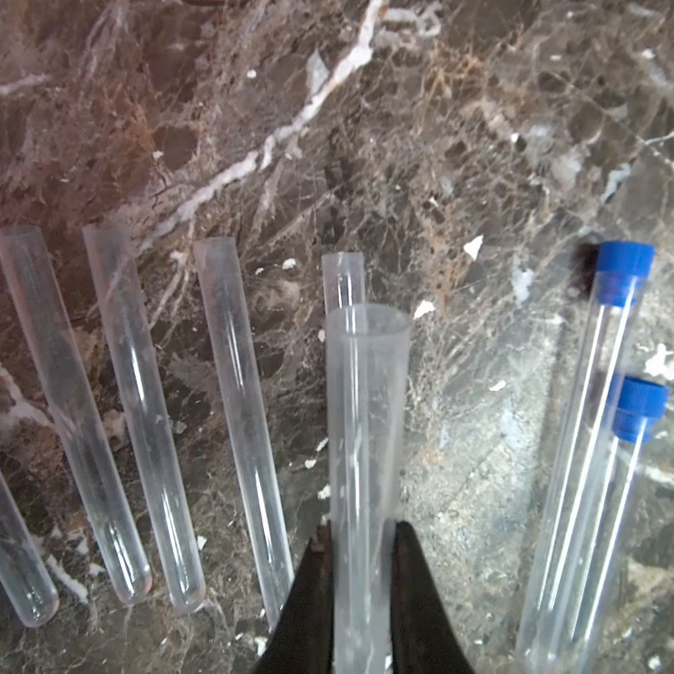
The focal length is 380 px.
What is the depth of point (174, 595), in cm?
16.8
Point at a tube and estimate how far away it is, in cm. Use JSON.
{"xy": [21, 244], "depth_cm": 15.6}
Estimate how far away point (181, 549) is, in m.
0.165
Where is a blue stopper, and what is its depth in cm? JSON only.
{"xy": [642, 399], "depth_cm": 12.9}
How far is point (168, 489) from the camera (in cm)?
16.2
